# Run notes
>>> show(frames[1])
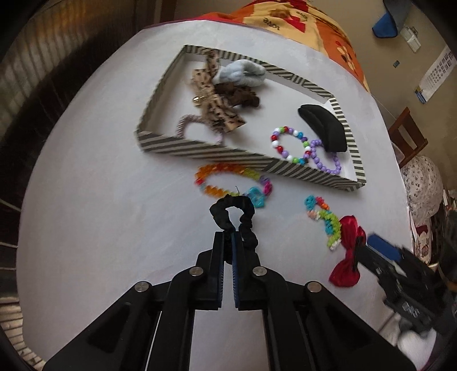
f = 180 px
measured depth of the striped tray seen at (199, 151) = 176 millimetres
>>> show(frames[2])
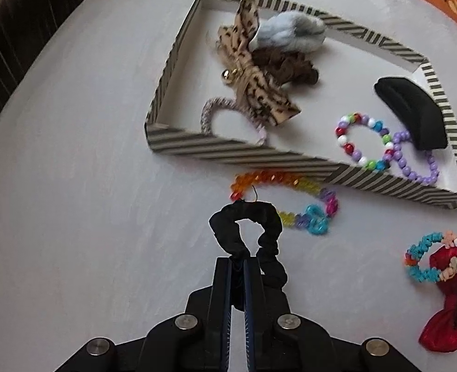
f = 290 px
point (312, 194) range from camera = 222 millimetres
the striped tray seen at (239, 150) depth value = 202 millimetres
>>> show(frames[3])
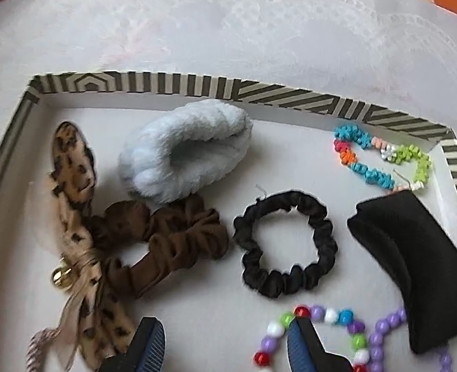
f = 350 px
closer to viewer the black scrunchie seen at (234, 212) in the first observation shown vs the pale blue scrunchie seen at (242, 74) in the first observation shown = the black scrunchie
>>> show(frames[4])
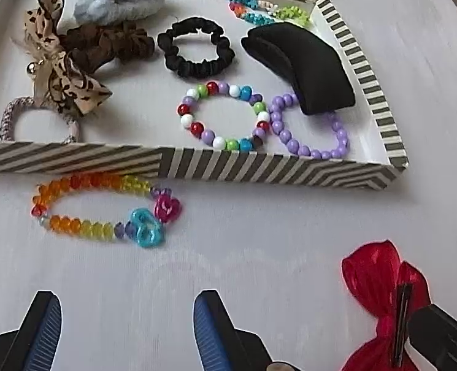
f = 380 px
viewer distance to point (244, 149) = 257 millimetres
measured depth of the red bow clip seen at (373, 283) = 232 millimetres
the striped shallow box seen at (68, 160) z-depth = 204 millimetres
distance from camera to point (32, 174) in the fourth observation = 215 millimetres
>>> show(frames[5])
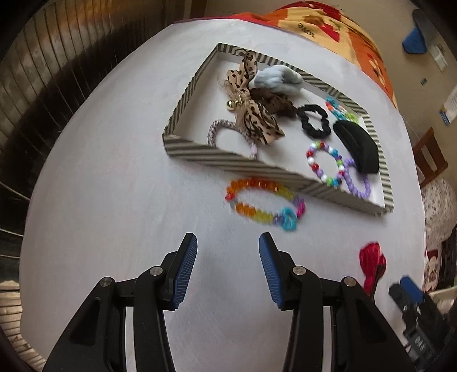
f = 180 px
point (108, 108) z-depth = 173 millimetres
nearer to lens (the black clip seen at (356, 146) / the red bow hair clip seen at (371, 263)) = the red bow hair clip
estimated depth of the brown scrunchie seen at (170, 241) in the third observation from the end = 173 millimetres
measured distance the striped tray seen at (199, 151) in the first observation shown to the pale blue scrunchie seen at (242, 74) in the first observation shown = 147 millimetres
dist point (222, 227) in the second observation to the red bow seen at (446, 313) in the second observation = 233 millimetres
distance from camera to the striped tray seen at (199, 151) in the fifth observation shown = 152 millimetres
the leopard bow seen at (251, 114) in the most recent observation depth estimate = 183 millimetres
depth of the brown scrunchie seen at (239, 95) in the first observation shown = 217 millimetres
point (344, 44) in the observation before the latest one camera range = 339 millimetres
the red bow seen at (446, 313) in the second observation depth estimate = 187 millimetres
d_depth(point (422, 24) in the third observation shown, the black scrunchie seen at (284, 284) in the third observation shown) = 104 millimetres
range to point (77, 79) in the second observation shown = 238 millimetres
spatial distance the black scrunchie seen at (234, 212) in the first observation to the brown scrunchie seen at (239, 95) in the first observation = 159 millimetres
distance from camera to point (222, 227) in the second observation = 133 millimetres
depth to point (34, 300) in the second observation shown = 159 millimetres
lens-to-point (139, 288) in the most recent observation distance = 62 millimetres
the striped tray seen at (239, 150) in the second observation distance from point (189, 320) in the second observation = 141 millimetres
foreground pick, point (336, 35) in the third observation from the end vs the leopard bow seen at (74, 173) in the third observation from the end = the leopard bow seen at (74, 173) in the third observation from the end
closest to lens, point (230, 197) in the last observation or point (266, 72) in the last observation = point (230, 197) in the last observation
